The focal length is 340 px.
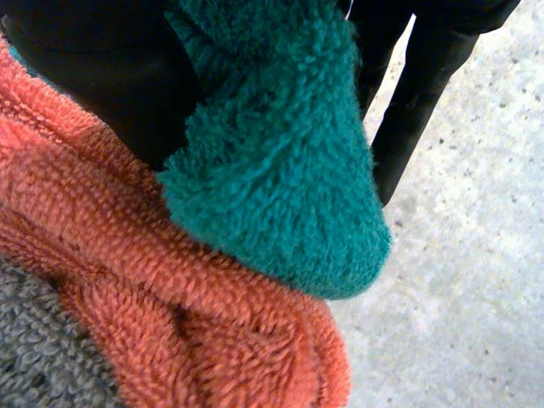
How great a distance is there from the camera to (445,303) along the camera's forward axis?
493 mm

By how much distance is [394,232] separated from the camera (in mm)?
502

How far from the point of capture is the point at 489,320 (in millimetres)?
488

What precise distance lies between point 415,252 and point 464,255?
73mm

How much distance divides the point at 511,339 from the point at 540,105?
353mm

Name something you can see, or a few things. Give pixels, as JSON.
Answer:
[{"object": "green towel", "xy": [280, 170]}, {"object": "grey towel", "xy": [38, 360]}, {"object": "orange towel", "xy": [169, 297]}]

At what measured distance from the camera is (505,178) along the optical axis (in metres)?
0.500

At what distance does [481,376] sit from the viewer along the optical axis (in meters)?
0.484

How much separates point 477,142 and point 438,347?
31.3 centimetres

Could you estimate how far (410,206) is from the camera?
19.83 inches

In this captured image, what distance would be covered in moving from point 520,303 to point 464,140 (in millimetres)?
255

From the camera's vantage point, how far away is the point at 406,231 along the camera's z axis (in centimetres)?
50.2

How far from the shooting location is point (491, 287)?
1.611 ft

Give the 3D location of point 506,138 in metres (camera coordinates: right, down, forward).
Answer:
(0.361, -0.096, 0.504)

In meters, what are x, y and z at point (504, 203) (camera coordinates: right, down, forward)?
(0.354, 0.004, 0.498)
